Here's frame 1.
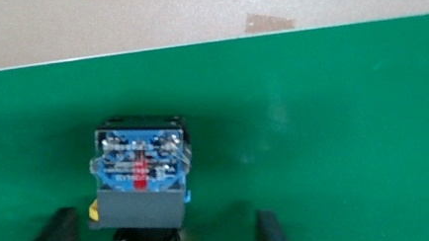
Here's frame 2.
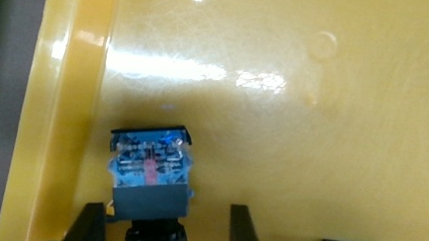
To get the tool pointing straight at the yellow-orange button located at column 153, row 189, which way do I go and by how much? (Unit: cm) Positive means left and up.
(0.7, 1.4)
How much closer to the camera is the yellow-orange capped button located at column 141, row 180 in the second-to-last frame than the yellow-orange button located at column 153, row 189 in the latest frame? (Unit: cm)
2.5
